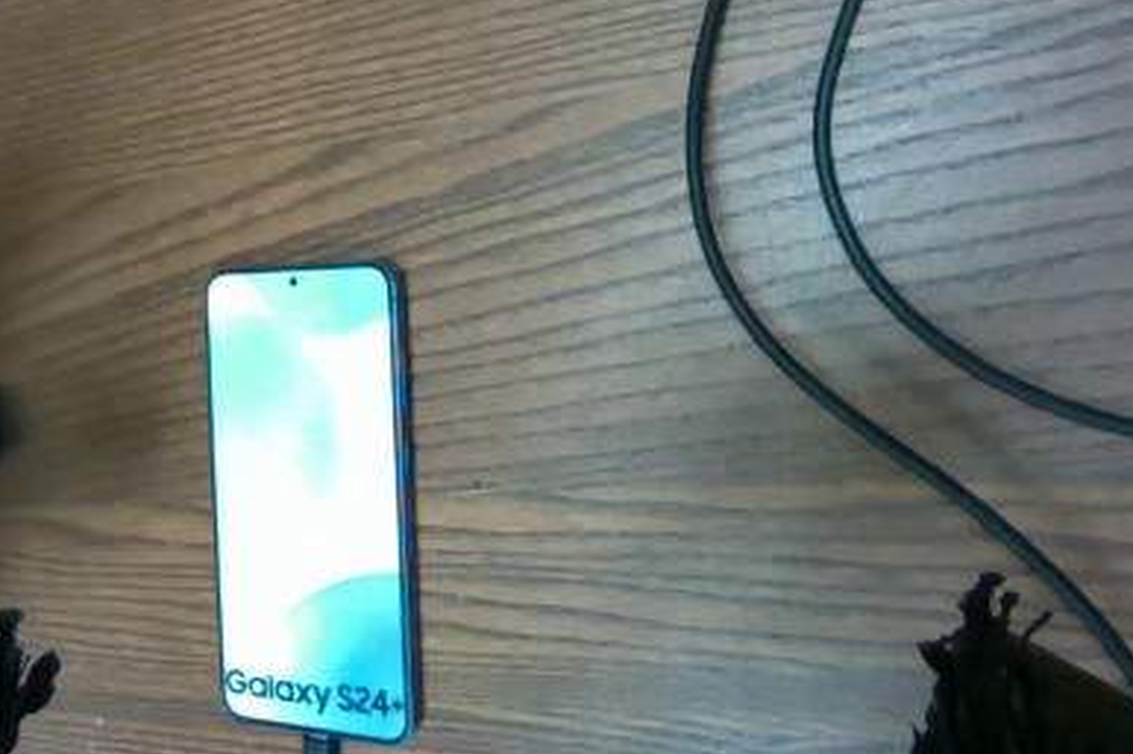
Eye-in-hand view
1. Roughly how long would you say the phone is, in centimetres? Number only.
15.7
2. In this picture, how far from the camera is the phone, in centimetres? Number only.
32.2
